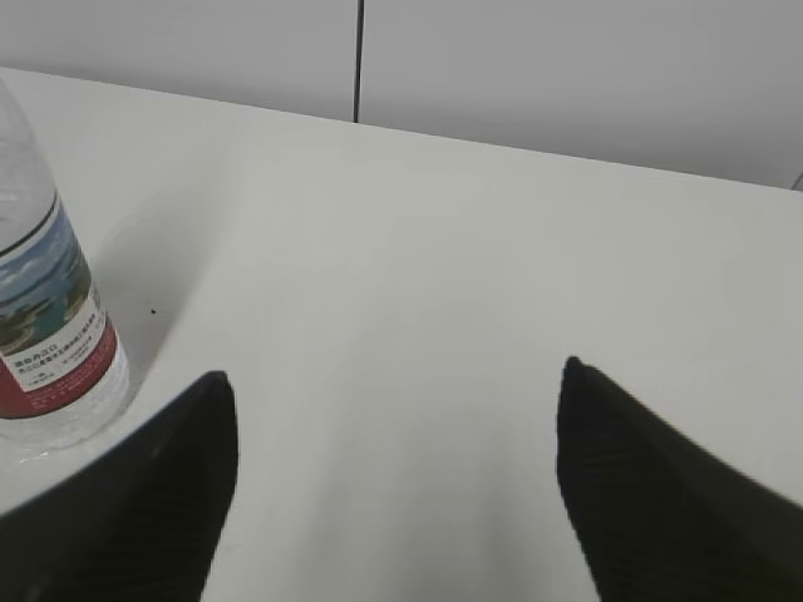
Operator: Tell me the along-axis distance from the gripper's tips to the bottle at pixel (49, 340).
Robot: 10.0 centimeters
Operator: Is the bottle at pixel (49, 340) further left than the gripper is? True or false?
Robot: true
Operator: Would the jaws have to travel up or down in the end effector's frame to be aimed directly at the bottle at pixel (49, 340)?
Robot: down
